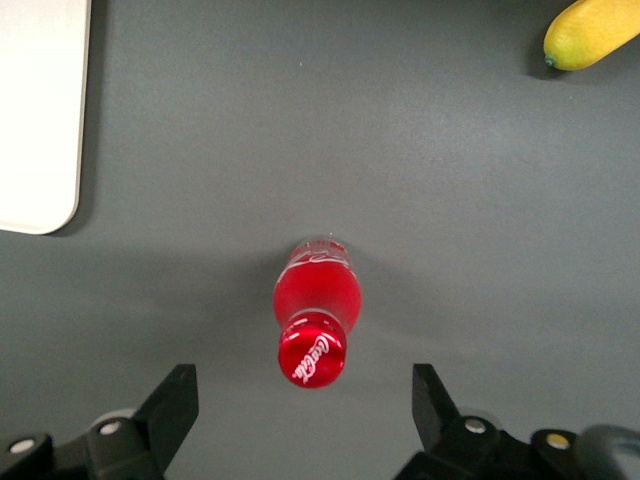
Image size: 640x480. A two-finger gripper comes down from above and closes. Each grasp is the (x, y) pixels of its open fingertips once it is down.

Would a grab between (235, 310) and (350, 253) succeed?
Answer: No

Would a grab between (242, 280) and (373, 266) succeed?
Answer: No

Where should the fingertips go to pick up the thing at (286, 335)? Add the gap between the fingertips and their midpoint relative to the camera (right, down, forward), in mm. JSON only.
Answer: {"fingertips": [[261, 327], [365, 329]], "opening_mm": 48, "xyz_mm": [-5, 41, 179]}

